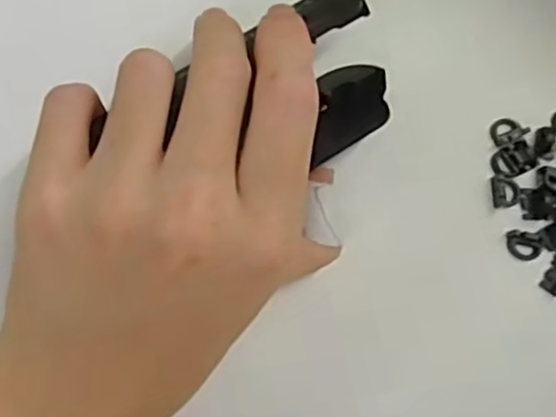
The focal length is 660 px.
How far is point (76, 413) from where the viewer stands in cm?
17.1

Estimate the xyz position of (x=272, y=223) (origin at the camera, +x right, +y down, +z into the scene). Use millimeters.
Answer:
(-2, 3, 164)

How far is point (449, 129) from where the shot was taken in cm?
24.2

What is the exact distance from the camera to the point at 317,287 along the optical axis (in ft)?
0.740

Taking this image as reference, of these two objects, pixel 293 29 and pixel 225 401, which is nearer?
pixel 293 29

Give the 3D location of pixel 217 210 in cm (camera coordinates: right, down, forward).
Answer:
(-1.5, 0.0, 15.8)

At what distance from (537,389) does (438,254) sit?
46mm

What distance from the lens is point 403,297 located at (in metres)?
0.231

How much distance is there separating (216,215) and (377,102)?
0.303ft

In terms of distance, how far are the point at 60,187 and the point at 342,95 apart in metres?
0.105

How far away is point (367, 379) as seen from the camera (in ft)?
0.733

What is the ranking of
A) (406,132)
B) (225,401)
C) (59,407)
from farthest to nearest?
(406,132) → (225,401) → (59,407)

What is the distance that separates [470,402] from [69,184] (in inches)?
5.54

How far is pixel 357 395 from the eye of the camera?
222 millimetres

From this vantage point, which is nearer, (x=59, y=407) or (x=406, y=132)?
(x=59, y=407)

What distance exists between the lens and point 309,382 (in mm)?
219

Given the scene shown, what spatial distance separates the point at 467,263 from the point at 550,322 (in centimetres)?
2.8

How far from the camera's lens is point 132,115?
15.9cm

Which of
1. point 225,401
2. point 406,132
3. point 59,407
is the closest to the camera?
point 59,407

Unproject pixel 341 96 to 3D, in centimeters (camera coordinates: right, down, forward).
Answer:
(2.0, -3.8, 22.4)

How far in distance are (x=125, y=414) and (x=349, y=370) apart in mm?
77

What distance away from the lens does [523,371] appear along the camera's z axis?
0.229 meters
